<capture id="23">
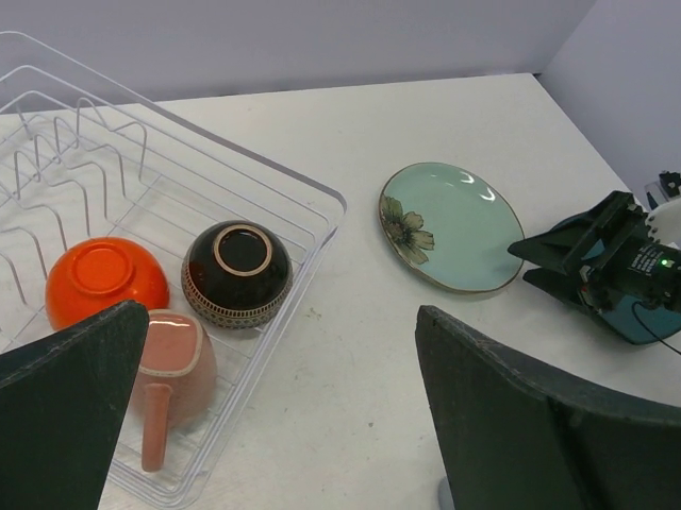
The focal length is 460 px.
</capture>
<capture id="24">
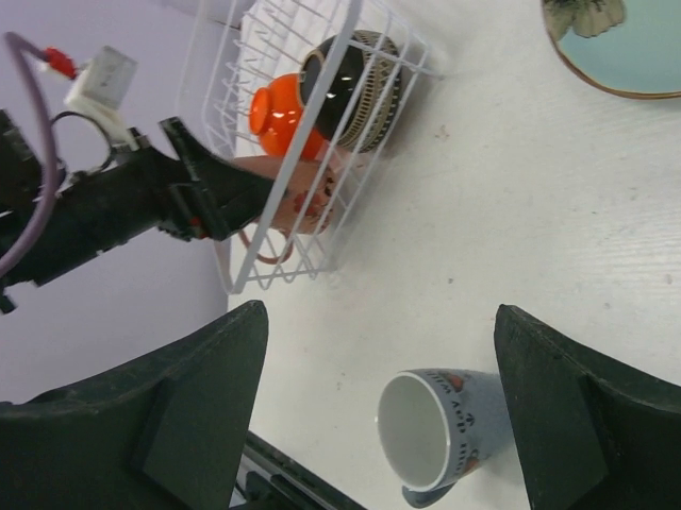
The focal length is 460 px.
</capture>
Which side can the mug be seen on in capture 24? Right.
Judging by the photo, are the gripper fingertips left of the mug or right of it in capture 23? Right.
